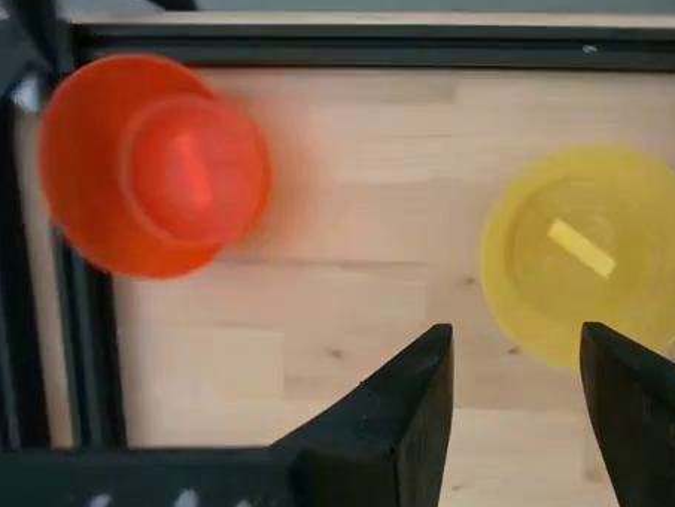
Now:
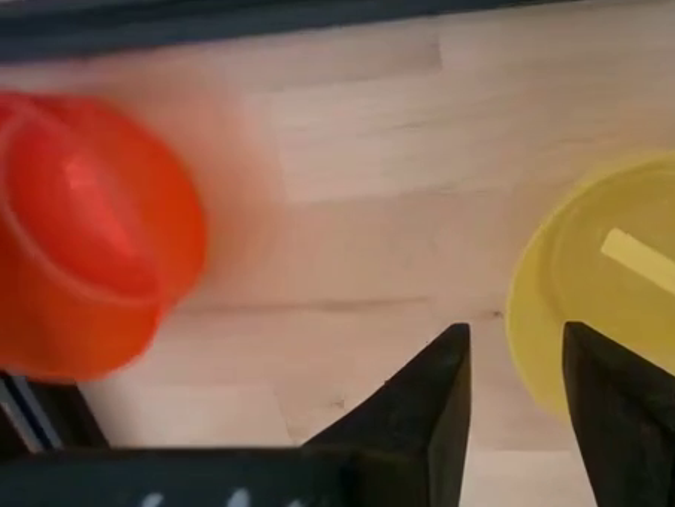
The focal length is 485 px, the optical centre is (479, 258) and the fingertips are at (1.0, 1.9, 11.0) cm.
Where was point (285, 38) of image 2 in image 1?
[360, 72]
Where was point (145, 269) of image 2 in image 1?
[209, 221]
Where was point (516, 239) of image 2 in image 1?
[489, 221]
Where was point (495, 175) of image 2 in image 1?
[479, 175]
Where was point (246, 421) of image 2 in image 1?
[251, 365]
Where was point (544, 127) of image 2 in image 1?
[515, 145]
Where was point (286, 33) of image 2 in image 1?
[362, 69]
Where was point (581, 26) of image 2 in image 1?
[544, 86]
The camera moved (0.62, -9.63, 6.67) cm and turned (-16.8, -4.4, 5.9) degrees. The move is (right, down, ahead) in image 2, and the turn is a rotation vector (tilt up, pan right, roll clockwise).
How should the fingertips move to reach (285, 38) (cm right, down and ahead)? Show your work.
Match in image 1: (360, 72)
Lens distortion: small
Corrected for the turn = (360, 72) rotated by (16.8, 4.4, -5.9) degrees = (353, -97)
Shift in y = -97 - 38 = -135 px
Pixels from centre = -97 - 258 = -355 px
Depth = (focal length * move down - pixels from centre * move ahead) / shift = (485 * (-9.63) - (-355) * 6.67) / (-135) = (-4670.55 - (-2367.85)) / (-135) = -2302.7 / (-135) = 17.1 cm
Right of the camera = (x - centre x) * depth / focal length = (285 - 479) * 17.1 / 485 = -6.8 cm
Down from the camera = (y - centre y) * depth / focal length = (38 - 258) * 17.1 / 485 = -7.8 cm
Offset = (right, down, depth) - fingertips = (-6.8, -7.8, 17.1) - (1.0, 1.9, 11.0) = (-7.8, -9.7, 6.1) cm
Is that point where the fingertips would close? no
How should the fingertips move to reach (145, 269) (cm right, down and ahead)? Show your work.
Match in image 1: (209, 221)
Lens distortion: small
Corrected for the turn = (209, 221) rotated by (16.8, 4.4, -5.9) degrees = (232, 103)
Shift in y = 103 - 269 = -166 px
Pixels from centre = 103 - 258 = -155 px
Depth = (focal length * move down - pixels from centre * move ahead) / shift = (485 * (-9.63) - (-155) * 6.67) / (-166) = (-4670.55 - (-1033.85)) / (-166) = -3636.7 / (-166) = 21.9 cm
Right of the camera ≈ -15.3 cm
Down from the camera ≈ 0.5 cm
Offset = (right, down, depth) - fingertips = (-15.3, 0.5, 21.9) - (1.0, 1.9, 11.0) = (-16.3, -1.4, 10.9) cm
Is that point where the fingertips would close? no
